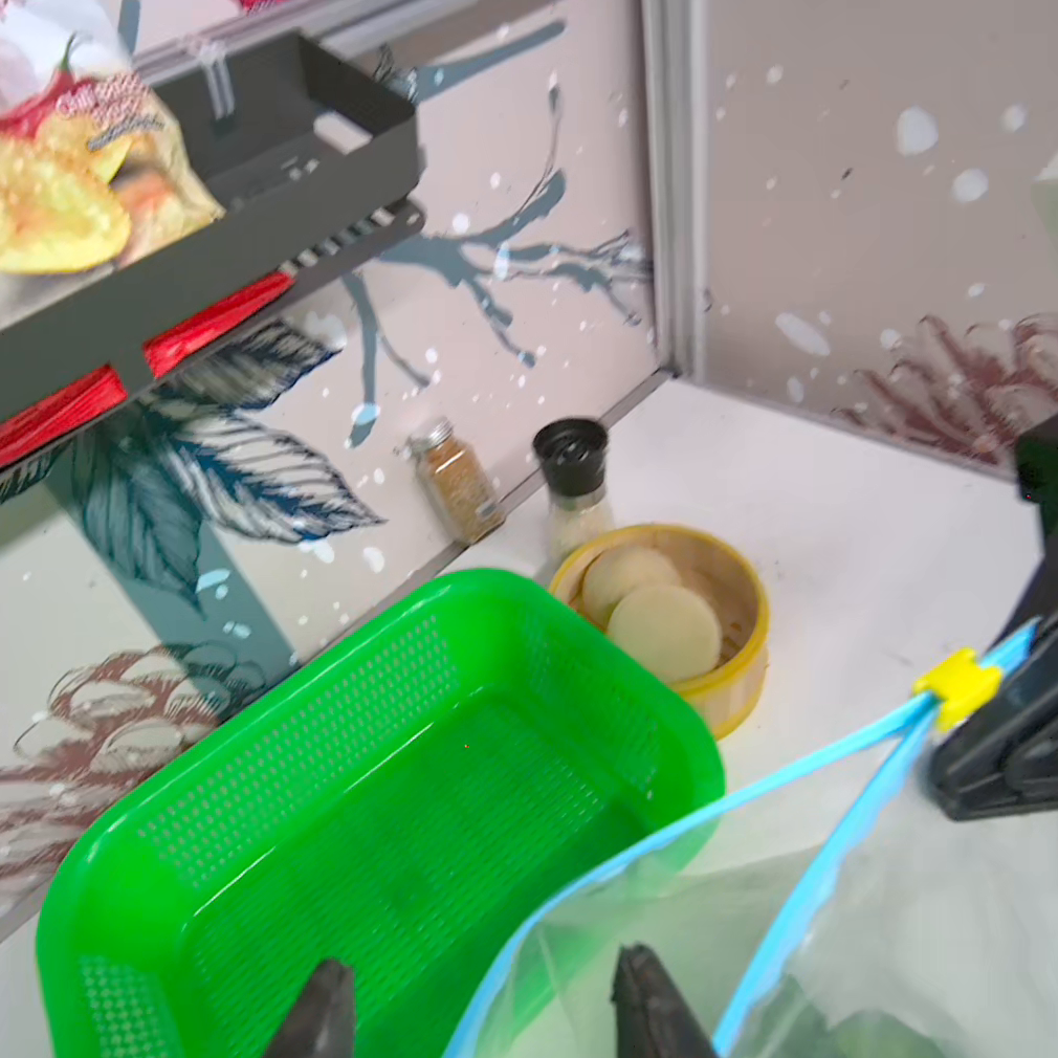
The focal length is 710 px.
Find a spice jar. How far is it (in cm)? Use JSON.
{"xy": [453, 475], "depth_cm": 68.1}
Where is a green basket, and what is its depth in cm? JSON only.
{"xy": [474, 749], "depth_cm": 54.6}
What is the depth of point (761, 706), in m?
0.521
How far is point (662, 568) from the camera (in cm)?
55.3
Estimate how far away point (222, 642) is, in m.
0.629
